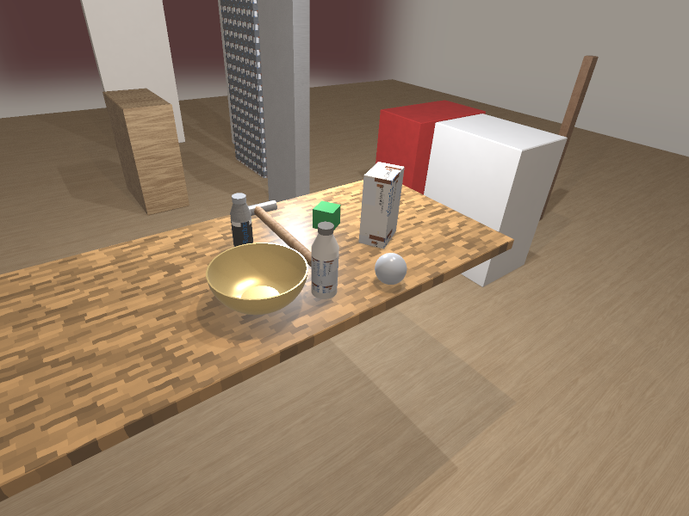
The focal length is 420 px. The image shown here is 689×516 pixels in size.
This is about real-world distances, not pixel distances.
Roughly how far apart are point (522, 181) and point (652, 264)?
3.684 ft

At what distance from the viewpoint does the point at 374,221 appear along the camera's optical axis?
3.170 feet

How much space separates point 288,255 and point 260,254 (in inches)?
2.43

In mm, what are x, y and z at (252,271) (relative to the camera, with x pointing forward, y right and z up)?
(856, -189, -28)

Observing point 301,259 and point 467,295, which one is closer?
point 301,259

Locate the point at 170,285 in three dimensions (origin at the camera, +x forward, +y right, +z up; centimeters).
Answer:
(83.9, -35.1, -5.5)

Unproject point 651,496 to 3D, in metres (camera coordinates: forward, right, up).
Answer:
(1.202, 0.888, -0.691)

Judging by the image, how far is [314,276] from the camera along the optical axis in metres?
0.803

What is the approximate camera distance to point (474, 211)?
75.69 inches

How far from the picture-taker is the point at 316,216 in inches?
41.02

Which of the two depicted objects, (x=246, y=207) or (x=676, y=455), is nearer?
(x=246, y=207)

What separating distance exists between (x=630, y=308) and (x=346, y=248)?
1653 millimetres

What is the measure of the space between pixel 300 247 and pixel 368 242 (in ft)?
0.560

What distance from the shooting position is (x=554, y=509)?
1.158 metres

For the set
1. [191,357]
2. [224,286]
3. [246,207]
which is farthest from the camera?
[246,207]

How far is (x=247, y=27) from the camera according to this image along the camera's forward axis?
2.553 metres

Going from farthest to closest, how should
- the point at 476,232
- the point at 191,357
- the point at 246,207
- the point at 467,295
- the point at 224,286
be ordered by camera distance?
the point at 467,295 → the point at 476,232 → the point at 246,207 → the point at 224,286 → the point at 191,357

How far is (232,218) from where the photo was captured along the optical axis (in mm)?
905

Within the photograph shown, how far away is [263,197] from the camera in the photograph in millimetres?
2753

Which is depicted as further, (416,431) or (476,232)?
(416,431)

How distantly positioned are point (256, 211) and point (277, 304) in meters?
0.426

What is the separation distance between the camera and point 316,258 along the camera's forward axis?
77.8 cm

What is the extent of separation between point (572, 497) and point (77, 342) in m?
1.323
